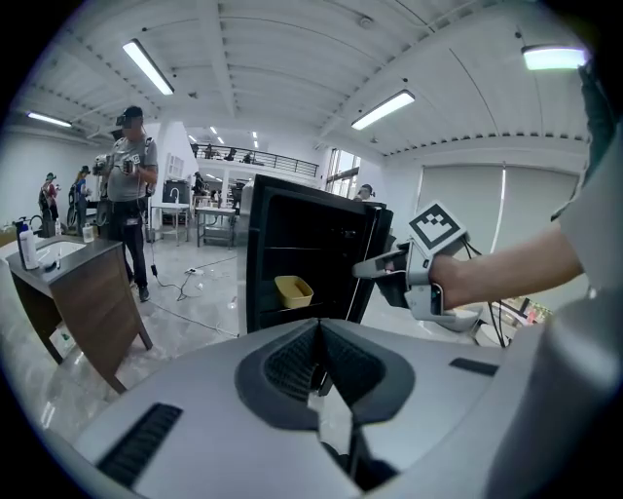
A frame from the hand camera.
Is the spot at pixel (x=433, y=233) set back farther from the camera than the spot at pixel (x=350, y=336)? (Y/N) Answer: Y
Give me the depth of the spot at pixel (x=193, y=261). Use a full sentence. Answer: The depth at the spot at pixel (x=193, y=261) is 1.89 metres.
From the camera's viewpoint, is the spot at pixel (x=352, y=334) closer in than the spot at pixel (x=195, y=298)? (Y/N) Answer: Y
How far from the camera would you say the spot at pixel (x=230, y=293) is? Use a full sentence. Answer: In camera coordinates, the spot at pixel (x=230, y=293) has a depth of 1.48 metres.
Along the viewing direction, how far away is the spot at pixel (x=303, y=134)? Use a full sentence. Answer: Measured from the camera, the spot at pixel (x=303, y=134) is 2.73 metres away.
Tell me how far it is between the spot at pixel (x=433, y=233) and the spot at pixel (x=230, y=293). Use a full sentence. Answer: Measured in 3D, the distance from the spot at pixel (x=433, y=233) to the spot at pixel (x=230, y=293) is 1.79 metres.
